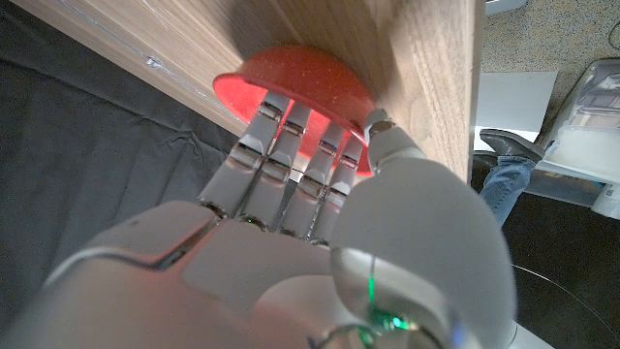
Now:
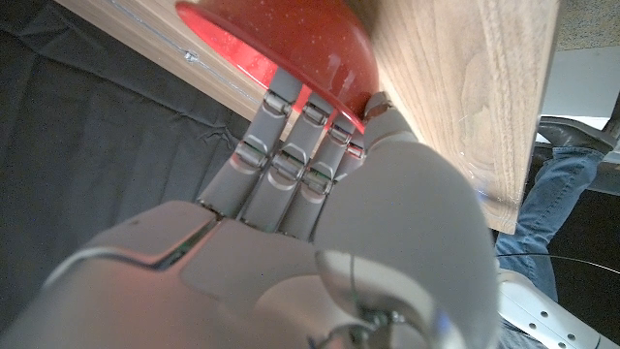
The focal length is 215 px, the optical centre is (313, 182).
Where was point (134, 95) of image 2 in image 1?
[86, 95]
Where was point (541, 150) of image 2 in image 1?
[486, 158]
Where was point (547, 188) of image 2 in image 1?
[493, 191]
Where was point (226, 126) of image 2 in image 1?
[192, 130]
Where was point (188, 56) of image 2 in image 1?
[151, 62]
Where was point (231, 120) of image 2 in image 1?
[197, 125]
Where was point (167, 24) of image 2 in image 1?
[126, 31]
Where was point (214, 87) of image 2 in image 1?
[180, 92]
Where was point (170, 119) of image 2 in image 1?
[130, 122]
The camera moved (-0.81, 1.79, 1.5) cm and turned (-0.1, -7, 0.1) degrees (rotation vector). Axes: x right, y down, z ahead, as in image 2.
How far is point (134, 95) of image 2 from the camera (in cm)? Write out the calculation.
Match in image 1: (86, 95)
Lens distortion: small, but non-square pixels can throw off triangulation
Depth by eye ≈ 56.0 cm
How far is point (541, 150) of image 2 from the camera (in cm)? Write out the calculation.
Match in image 1: (486, 158)
Lens distortion: small
With the camera's turn undone = (486, 158) rotated by (0.1, 7, -0.1) degrees = (534, 154)
Parallax in x = 534 − 541 = -7 px, too small to triangulate
Depth by eye ≈ 113.9 cm
